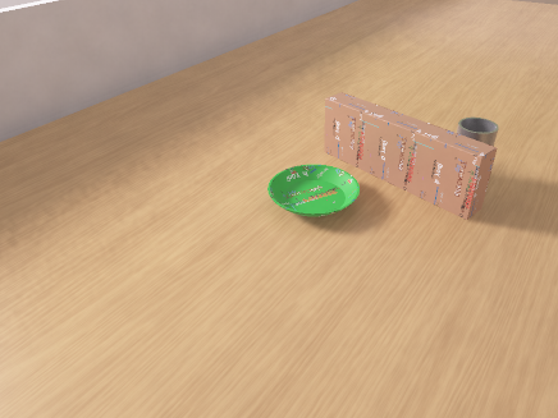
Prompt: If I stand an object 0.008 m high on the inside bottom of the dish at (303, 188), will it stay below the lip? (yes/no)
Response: Yes

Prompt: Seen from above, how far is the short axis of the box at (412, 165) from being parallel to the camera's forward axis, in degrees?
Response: About 49 deg

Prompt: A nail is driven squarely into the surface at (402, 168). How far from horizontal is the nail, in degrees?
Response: About 0 deg

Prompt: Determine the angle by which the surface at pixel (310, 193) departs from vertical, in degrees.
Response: About 90 deg

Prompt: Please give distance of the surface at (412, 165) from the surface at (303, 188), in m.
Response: About 0.121 m

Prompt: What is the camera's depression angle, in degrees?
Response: About 35 deg

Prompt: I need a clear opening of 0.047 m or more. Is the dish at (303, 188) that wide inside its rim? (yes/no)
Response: Yes

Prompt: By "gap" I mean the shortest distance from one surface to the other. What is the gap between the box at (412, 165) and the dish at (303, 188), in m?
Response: About 0.036 m

